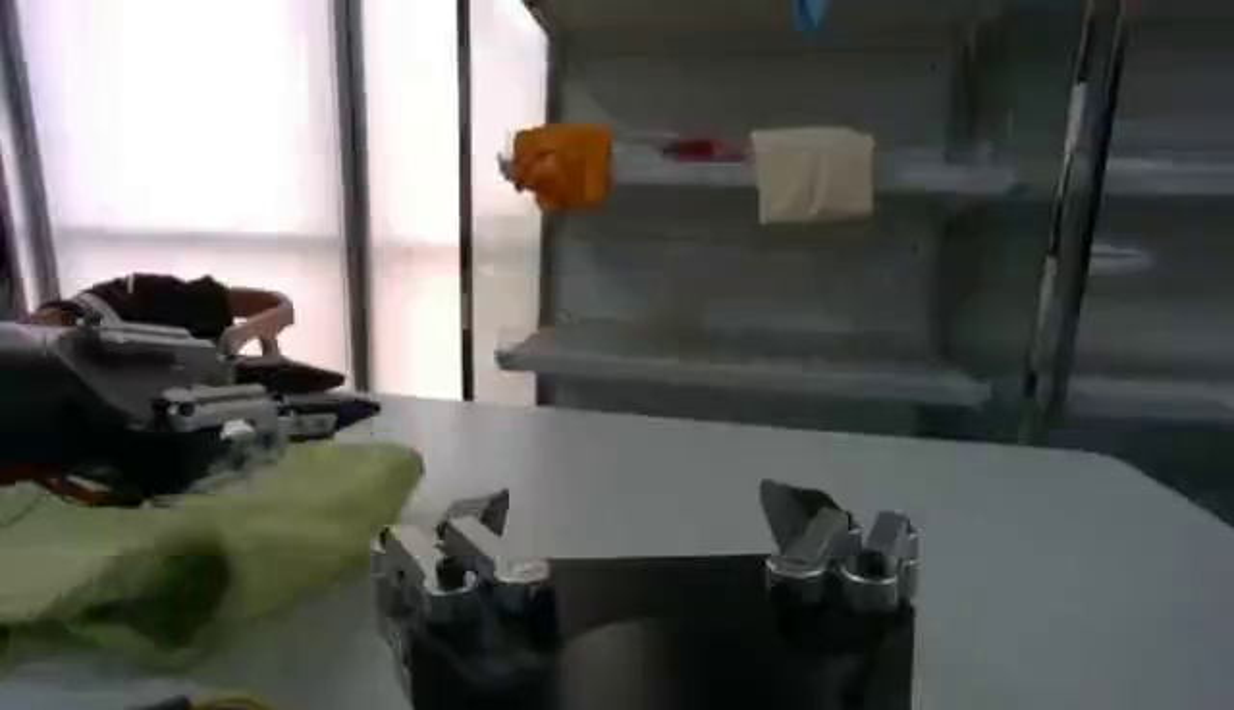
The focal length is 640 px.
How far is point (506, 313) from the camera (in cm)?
132.7
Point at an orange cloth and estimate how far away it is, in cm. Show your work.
Location: (563, 151)
Edge pixels: (515, 166), (610, 166)
Apparent size = 610 - 515 = 95 px
Real size ≈ 17.6 cm
Distance = focal length * real size / apparent size = 640 * 17.6 / 95 = 118.6 cm
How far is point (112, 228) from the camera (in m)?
2.14
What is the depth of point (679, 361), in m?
1.23
